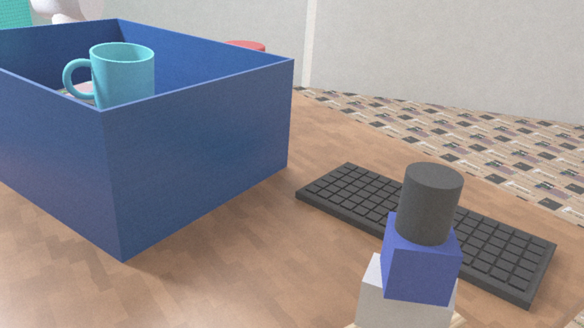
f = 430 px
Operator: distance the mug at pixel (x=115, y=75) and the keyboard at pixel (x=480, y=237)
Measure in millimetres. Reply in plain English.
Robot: They're about 509 mm apart.
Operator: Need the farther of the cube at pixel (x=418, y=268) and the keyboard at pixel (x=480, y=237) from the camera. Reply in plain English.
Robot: The keyboard is the more distant one.
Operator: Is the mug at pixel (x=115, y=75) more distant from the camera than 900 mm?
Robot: No.
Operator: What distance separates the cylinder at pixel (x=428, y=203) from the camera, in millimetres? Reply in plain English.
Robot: Its depth is about 272 mm.
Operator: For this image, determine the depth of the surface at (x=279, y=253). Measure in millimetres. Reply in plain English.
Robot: Maybe 486 mm.
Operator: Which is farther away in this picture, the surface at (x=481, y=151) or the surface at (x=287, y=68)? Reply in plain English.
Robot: The surface at (x=481, y=151) is more distant.
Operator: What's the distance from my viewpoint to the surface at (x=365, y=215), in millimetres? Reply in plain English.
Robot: It's roughly 542 mm from the lens.
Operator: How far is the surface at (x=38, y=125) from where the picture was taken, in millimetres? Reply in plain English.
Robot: 457 mm, roughly.
